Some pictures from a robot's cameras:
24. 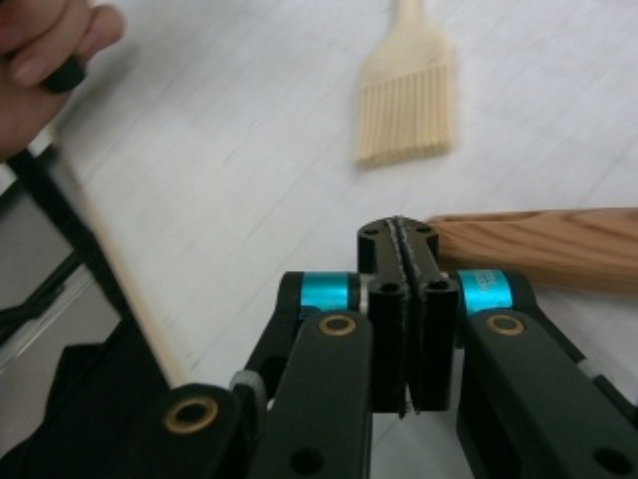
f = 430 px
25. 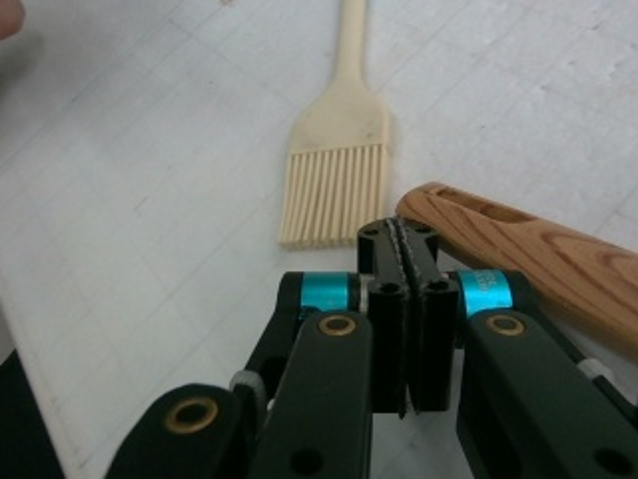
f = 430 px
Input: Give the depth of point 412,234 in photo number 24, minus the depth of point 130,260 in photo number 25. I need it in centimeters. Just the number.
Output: -5.7
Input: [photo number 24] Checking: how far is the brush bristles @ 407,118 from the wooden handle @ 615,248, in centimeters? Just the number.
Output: 6.7
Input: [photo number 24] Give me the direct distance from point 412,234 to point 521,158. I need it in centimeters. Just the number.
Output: 4.4
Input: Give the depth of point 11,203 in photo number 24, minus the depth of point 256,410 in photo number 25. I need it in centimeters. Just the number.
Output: 185.1
